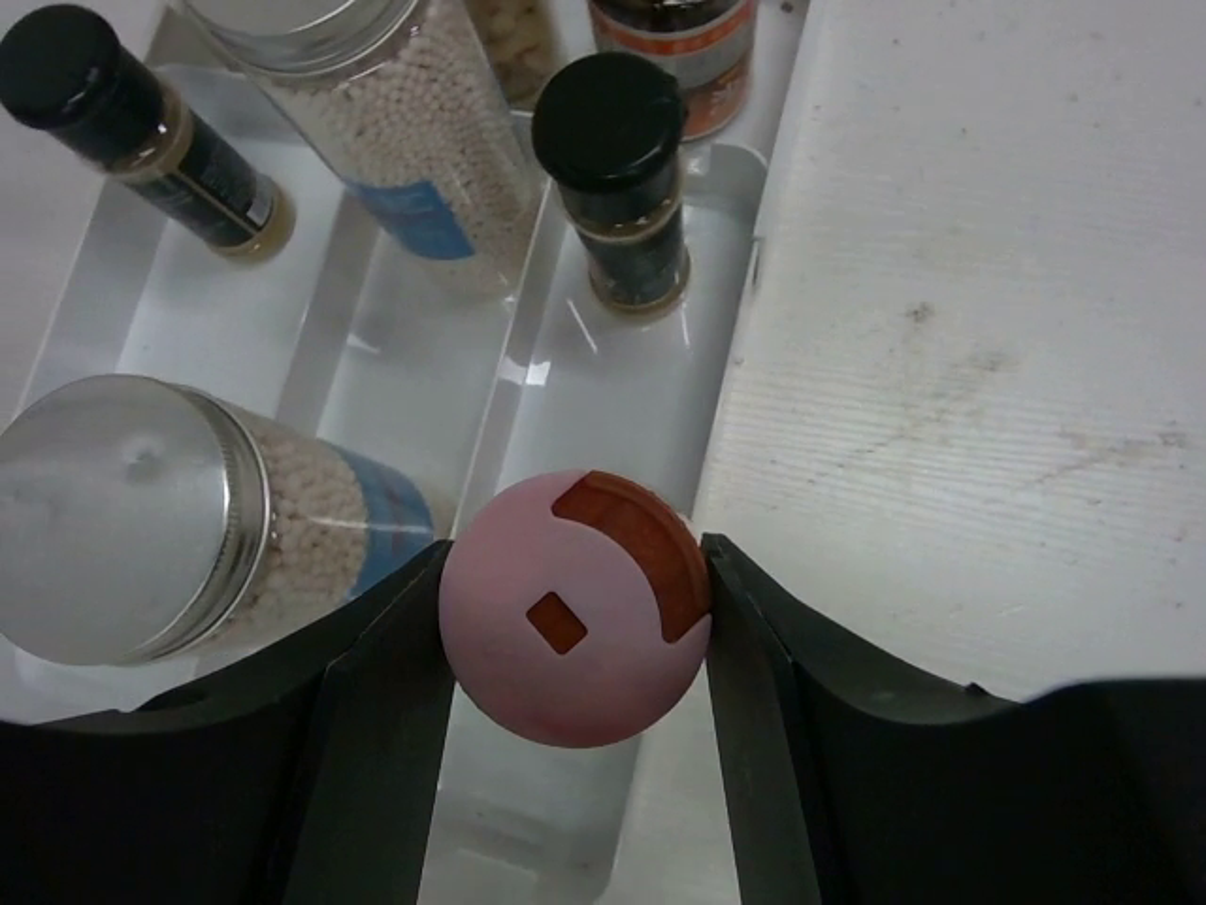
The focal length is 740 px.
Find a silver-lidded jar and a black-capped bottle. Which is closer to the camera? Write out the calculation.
Silver-lidded jar: at (174, 523), depth ≈ 14.0 cm
Black-capped bottle: at (72, 83), depth ≈ 21.9 cm
Compare the depths: 14.0 < 21.9
Closer: silver-lidded jar
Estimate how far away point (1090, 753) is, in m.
0.033
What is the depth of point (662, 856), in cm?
25.7
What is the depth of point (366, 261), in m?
0.312
